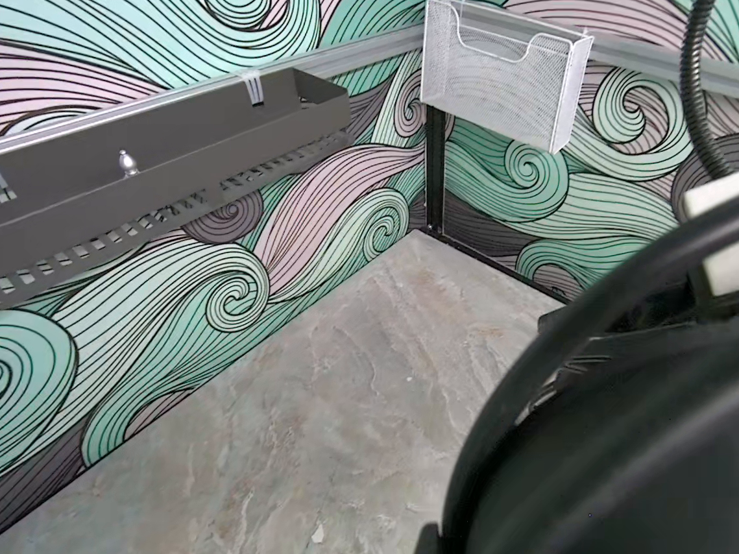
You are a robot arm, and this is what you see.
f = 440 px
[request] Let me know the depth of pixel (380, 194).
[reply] 91 centimetres.
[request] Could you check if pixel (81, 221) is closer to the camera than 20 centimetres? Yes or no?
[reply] No.
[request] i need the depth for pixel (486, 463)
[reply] 8 centimetres.
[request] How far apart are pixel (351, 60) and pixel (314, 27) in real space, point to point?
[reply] 6 centimetres.
